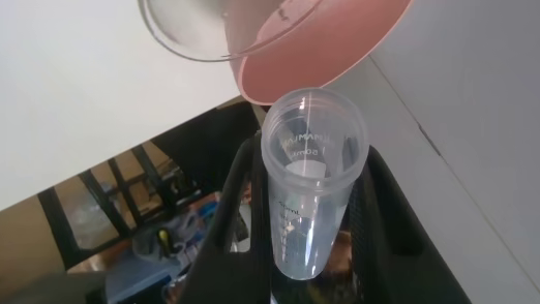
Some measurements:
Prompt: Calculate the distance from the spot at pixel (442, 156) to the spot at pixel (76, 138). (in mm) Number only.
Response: 406

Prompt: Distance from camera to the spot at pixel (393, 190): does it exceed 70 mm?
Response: yes

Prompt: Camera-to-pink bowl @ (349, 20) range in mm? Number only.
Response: 298

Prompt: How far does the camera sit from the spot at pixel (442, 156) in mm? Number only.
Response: 408

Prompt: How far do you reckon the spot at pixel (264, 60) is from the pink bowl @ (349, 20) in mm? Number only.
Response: 83

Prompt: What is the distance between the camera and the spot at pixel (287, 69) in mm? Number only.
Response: 309

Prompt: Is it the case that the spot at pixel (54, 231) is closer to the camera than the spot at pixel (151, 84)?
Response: no

